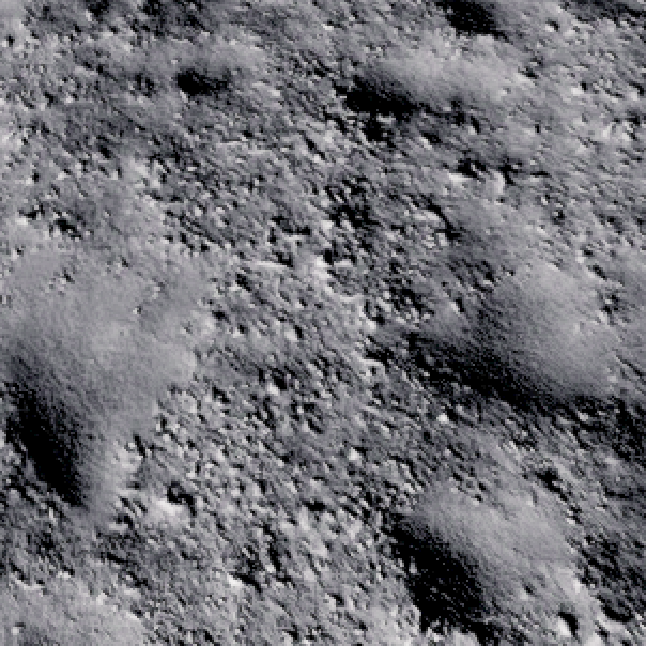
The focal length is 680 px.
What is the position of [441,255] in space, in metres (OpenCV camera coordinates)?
(0.72, -0.37, 4.22)

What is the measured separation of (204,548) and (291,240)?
200 cm

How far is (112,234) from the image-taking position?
474 cm

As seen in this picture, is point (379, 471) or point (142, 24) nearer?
point (379, 471)

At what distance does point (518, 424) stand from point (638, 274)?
1180 millimetres

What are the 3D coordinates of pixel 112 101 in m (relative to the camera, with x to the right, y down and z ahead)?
(-1.51, -1.53, 5.47)

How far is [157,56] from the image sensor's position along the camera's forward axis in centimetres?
568

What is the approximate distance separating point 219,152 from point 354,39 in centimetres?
136

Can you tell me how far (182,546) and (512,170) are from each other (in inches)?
120

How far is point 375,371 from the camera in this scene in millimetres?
3841

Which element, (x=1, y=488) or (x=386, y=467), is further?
(x=1, y=488)

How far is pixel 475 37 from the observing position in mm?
5240

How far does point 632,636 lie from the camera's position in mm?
2808

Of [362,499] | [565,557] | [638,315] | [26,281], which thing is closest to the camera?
[565,557]

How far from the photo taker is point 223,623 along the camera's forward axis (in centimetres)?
318

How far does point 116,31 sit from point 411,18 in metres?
2.29

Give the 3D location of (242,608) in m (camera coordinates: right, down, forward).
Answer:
(-0.39, 1.42, 3.20)

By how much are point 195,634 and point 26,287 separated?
2.56m

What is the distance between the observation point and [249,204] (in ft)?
15.4

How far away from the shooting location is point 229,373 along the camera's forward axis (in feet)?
13.1

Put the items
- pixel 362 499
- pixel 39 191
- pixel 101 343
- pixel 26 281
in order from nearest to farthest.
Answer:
pixel 362 499 < pixel 101 343 < pixel 26 281 < pixel 39 191

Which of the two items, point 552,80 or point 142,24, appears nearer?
point 552,80

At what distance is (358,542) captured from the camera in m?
3.28
